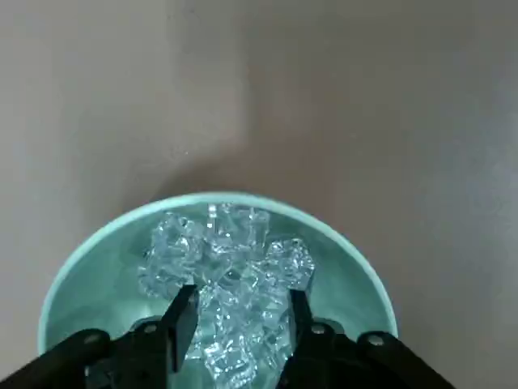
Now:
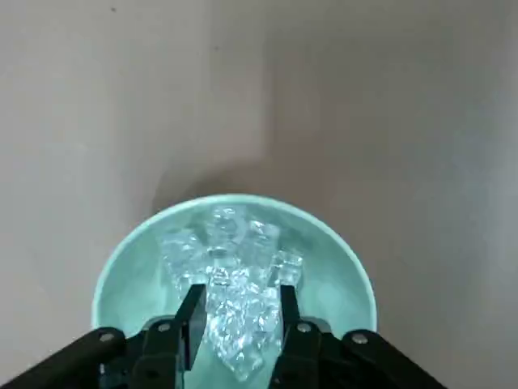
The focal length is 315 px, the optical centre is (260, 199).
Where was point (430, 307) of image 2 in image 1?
[453, 318]
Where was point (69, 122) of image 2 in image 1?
[11, 107]
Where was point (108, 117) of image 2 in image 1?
[60, 99]
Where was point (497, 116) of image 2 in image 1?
out of view
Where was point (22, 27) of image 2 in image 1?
out of view
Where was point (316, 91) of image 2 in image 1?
[315, 63]
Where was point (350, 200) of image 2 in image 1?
[359, 195]
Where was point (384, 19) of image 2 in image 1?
out of view
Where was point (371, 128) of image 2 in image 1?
[383, 107]
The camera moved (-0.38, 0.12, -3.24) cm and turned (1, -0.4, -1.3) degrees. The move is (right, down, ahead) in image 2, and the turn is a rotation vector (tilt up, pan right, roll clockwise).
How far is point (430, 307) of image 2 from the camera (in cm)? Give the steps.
In image 1: (453, 318)
Lens distortion: small
Without the rotation = (453, 318) rotated by (-1, 0.4, 1.3) degrees = (455, 329)
Shift in x = 455 − 430 = 25 px
Pixels from centre = 455 − 260 = 195 px
Depth = (focal length × move right − pixels from centre × move ahead) ÷ shift = (315 × (-0.38) − 195 × (-3.24)) ÷ 25 = (-119.7 − (-631.8)) ÷ 25 = 512.1 ÷ 25 = 20.5 cm
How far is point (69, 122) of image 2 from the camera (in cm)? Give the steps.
In image 1: (11, 107)
Lens distortion: small
Without the rotation = (11, 107) rotated by (-1, 0.4, 1.3) degrees = (18, 108)
Shift in x = 18 − 69 = -51 px
Pixels from centre = 18 − 260 = -242 px
Depth = (focal length × move right − pixels from centre × move ahead) ÷ shift = (315 × (-0.38) − (-242) × (-3.24)) ÷ (-51) = (-119.7 − 784.08) ÷ (-51) = -903.78 ÷ (-51) = 17.7 cm
